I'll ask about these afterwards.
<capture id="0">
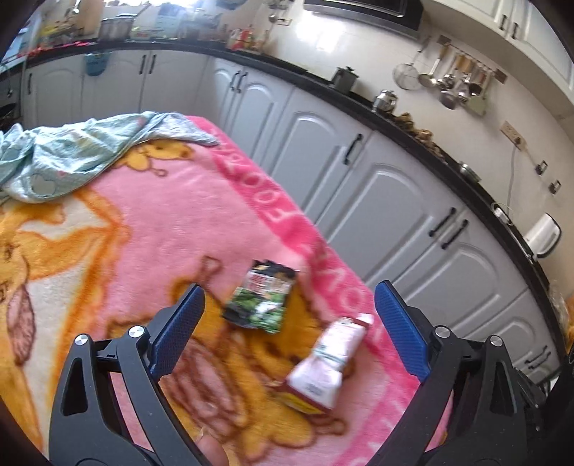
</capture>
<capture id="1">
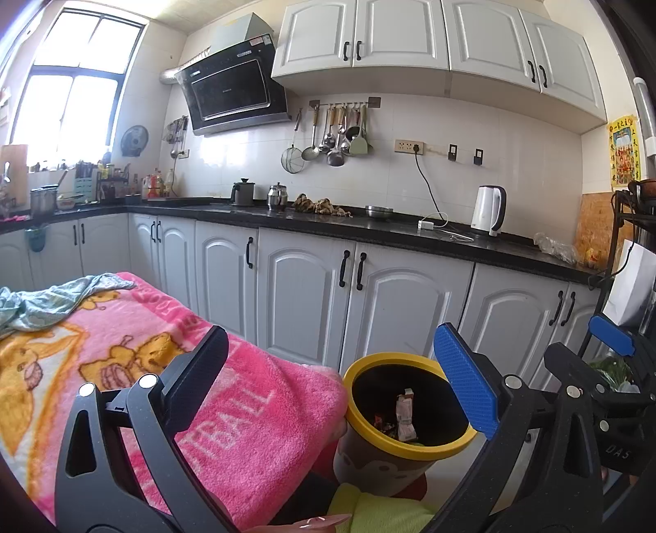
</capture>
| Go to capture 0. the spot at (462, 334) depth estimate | 57.0 cm |
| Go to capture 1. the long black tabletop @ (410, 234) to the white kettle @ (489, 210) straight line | 52.0 cm |
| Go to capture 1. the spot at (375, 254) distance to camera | 80.2 cm |
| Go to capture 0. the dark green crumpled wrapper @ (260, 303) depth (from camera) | 19.3 cm |
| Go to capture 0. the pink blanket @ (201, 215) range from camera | 26.0 cm |
